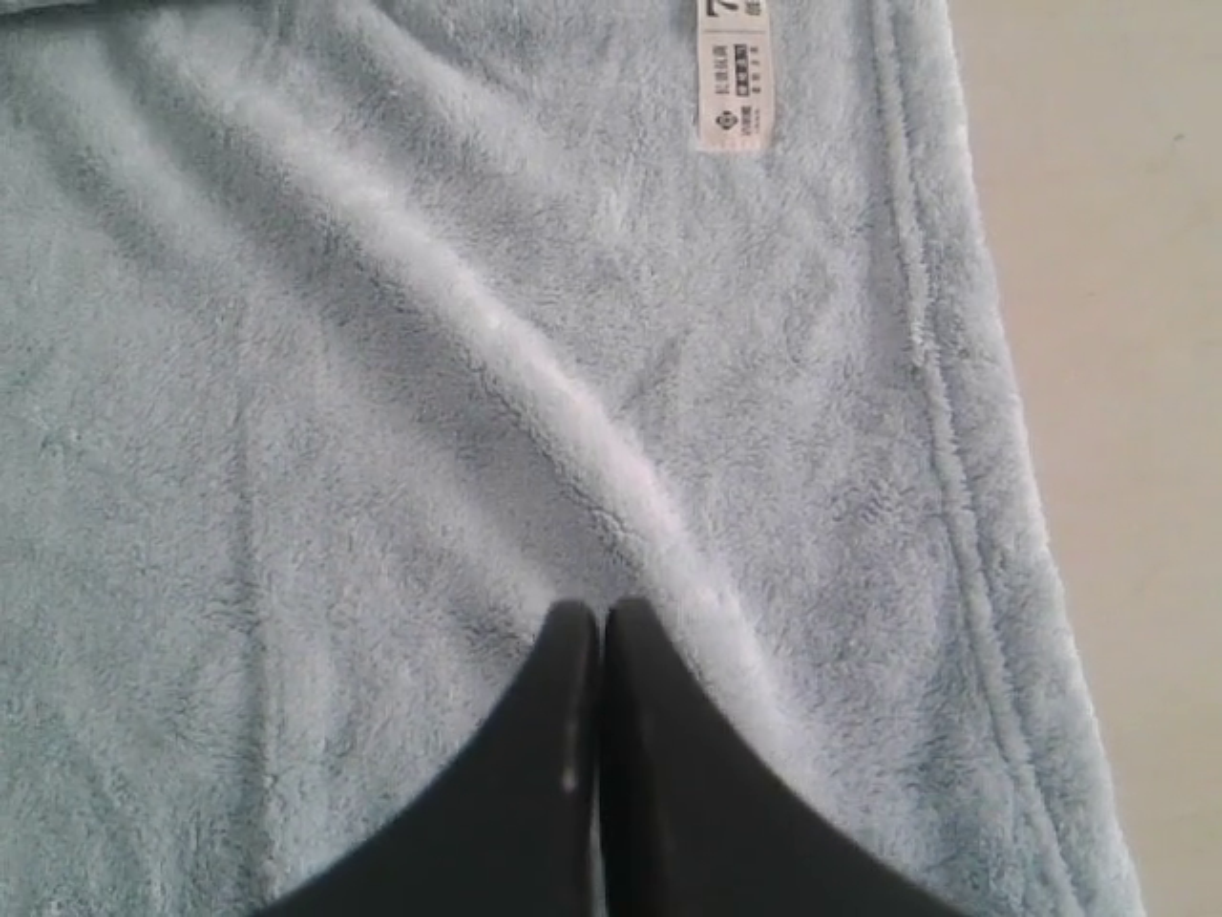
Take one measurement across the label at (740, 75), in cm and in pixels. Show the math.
Physical size ≈ 2.0 cm
Edge pixels: (699, 77), (772, 75)
Size in pixels = √((772 - 699)² + (77 - 75)²) = 73 px
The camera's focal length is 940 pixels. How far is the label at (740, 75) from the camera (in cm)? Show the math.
Distance = focal length · physical size / size in pixels = 940 · 2.0 / 73 = 25.8 cm
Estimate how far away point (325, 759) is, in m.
0.216
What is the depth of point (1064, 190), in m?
0.255
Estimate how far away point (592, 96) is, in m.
0.264
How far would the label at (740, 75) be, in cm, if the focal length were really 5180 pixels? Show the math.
Distance = focal length · physical size / size in pixels = 5180 · 2.0 / 73 = 141.9 cm
